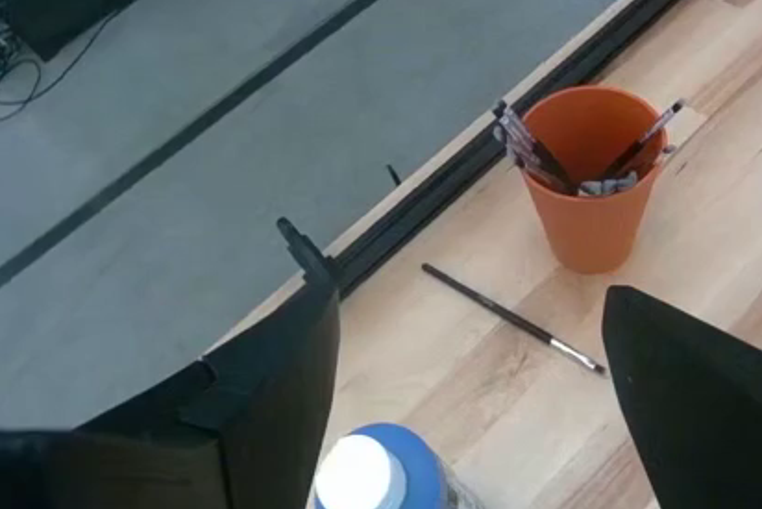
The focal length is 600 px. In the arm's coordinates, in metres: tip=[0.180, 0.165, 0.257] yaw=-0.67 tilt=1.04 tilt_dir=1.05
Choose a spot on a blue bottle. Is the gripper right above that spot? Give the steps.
Blue bottle: pixel (361, 478)
Where the gripper would land: below the picture
Offset right in the picture ≈ -0.061 m
Offset up in the picture ≈ -0.001 m
Picture right, in the arm's axes = (cos(yaw), sin(yaw)) = (cos(-0.67), sin(-0.67)) = (0.784, -0.621)
Picture up, in the arm's axes = (-sin(yaw), cos(yaw)) = (0.621, 0.784)
Move = offset right × picture right + offset up × picture up = -0.061 × (0.784, -0.621) + (-0.001) × (0.621, 0.784) = (-0.048, 0.037) m
Goal = tip + move = (0.180, 0.165) + (-0.048, 0.037) = (0.132, 0.202) m
Distance to move = √((-0.048)² + 0.037²) = 0.061 m
Lined up (within 0.02 m)? 0.061 ≥ 0.02, so no
